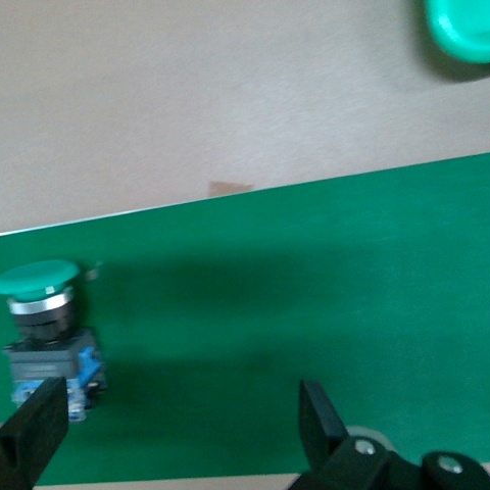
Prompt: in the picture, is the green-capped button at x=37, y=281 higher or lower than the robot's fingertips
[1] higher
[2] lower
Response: [1] higher

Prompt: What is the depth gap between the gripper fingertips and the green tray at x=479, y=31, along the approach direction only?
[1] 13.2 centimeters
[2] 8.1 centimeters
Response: [2] 8.1 centimeters

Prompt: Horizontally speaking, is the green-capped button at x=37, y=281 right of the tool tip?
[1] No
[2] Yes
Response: [1] No

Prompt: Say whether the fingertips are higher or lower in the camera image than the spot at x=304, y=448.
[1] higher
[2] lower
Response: [1] higher

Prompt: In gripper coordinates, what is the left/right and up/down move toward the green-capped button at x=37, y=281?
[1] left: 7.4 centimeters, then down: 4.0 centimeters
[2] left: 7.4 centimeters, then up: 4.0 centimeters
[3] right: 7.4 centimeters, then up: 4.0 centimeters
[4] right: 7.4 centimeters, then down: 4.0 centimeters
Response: [2] left: 7.4 centimeters, then up: 4.0 centimeters

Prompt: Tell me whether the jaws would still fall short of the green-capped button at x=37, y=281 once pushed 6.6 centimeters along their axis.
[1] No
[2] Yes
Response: [1] No

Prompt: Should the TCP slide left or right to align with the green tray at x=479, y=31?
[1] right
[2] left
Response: [1] right

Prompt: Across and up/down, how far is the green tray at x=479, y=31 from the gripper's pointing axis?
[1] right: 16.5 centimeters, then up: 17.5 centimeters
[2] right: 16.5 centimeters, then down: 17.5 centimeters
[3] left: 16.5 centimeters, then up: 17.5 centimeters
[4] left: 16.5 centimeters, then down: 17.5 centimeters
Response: [1] right: 16.5 centimeters, then up: 17.5 centimeters

